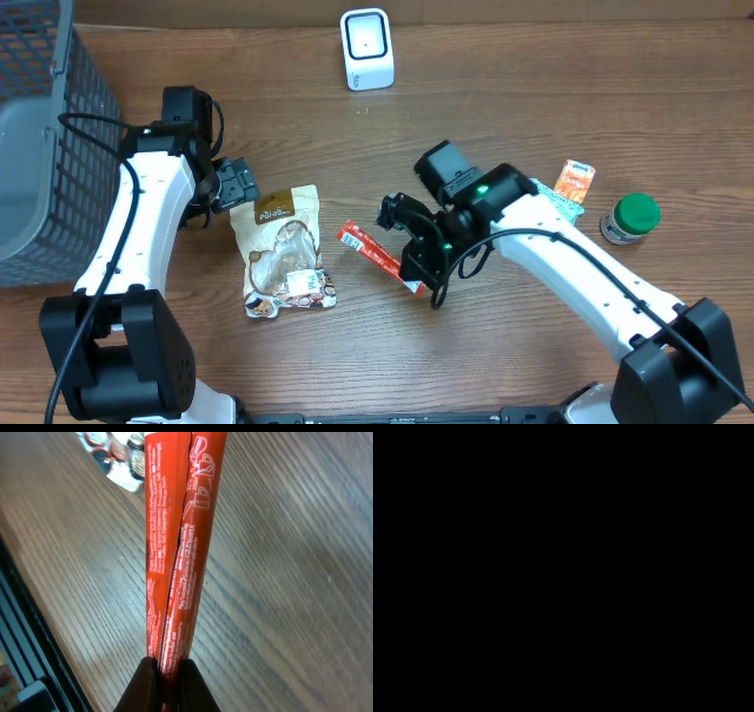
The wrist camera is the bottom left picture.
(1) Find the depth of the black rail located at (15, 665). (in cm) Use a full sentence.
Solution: The camera sees the black rail located at (15, 665) at a depth of 30.8 cm.
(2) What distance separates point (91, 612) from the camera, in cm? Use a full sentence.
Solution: In camera coordinates, point (91, 612) has a depth of 26.2 cm.
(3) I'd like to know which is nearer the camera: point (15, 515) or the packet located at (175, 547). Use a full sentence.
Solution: In the comparison between point (15, 515) and the packet located at (175, 547), the closer to the camera is the packet located at (175, 547).
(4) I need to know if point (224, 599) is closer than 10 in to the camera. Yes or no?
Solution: yes
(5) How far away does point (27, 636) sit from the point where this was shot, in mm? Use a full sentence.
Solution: The distance from the camera to point (27, 636) is 292 mm.
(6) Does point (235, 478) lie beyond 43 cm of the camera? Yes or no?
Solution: no
